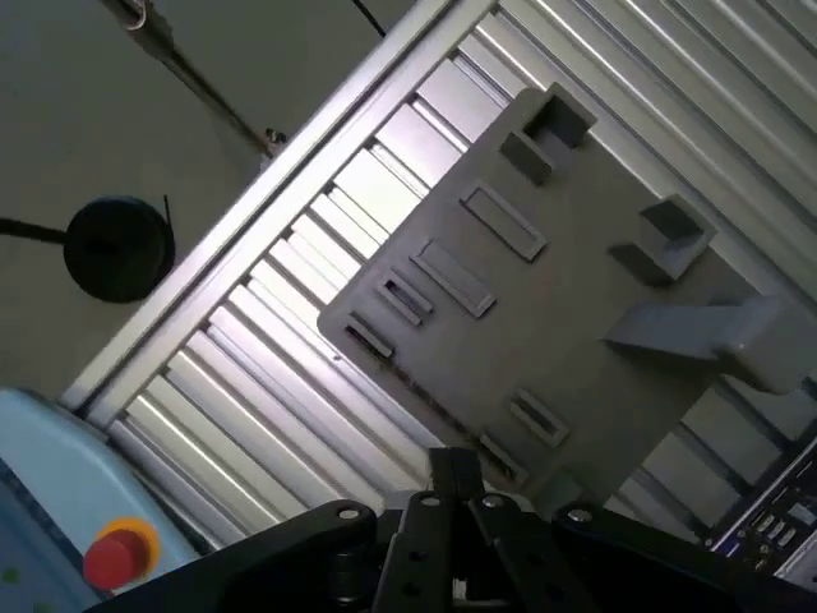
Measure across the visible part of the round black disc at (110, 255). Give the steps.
Real size ≈ 23.2 cm
Opposite edges: (80, 286), (155, 211)
Size in pixels = √((155 - 80)² + (286 - 211)²) = 106 px
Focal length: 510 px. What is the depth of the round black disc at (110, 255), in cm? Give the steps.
Depth = focal length × real size / size in pixels = 510 × 23.2 / 106 = 111.6 cm
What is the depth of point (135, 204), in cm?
111.4
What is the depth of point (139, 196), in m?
1.15
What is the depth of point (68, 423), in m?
0.30
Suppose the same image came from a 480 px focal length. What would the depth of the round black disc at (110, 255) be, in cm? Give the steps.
Depth = focal length × real size / size in pixels = 480 × 23.2 / 106 = 105.1 cm
